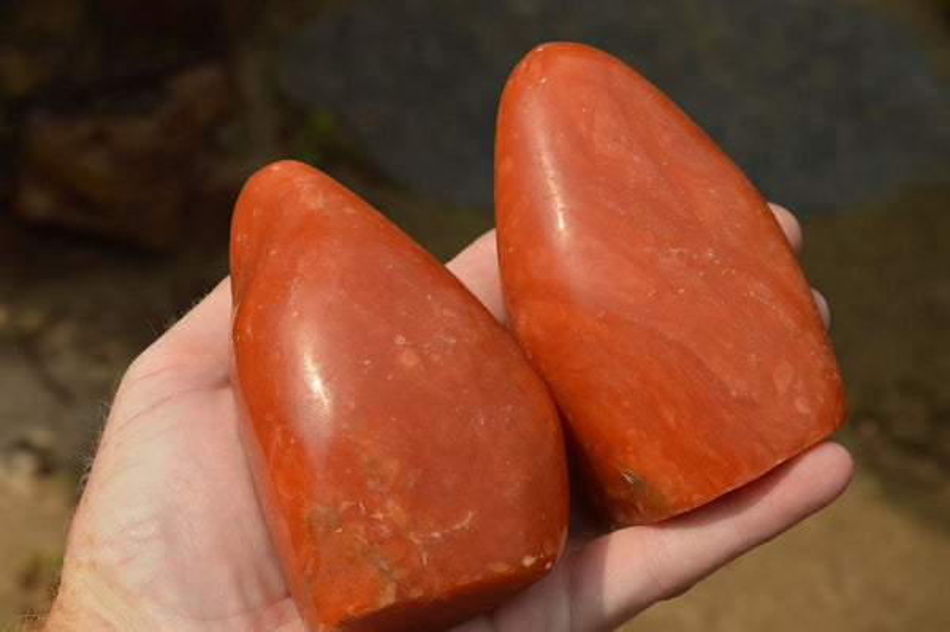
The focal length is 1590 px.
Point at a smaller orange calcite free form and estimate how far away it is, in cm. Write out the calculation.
Location: (653, 290)
Edge pixels: (539, 48), (738, 485)
Size in pixels = √((738 - 539)² + (485 - 48)²) = 480 px
True size ≈ 10.0 cm
Depth = focal length × true size / size in pixels = 1590 × 10.0 / 480 = 33.1 cm
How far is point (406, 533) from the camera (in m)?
0.302
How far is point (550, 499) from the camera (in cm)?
31.4
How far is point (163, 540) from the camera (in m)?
0.333
